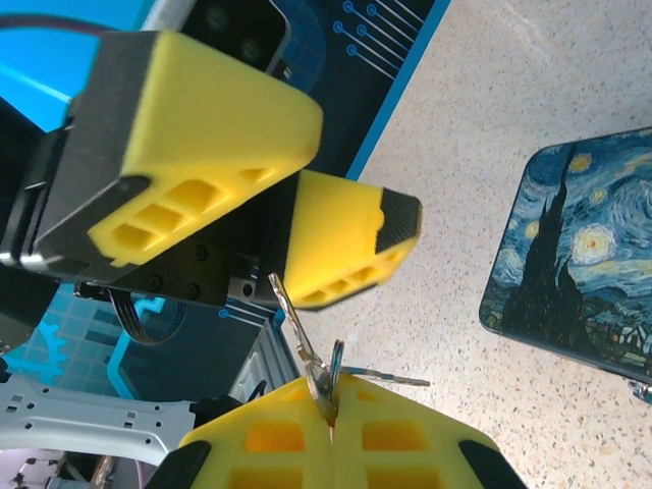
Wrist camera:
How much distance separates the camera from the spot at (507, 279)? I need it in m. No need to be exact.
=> 0.25 m
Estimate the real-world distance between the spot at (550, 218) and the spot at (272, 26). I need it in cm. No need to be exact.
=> 19 cm
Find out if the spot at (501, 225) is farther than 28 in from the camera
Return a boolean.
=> false
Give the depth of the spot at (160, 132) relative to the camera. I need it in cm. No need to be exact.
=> 8 cm
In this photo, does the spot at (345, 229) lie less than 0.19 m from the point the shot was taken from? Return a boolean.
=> true
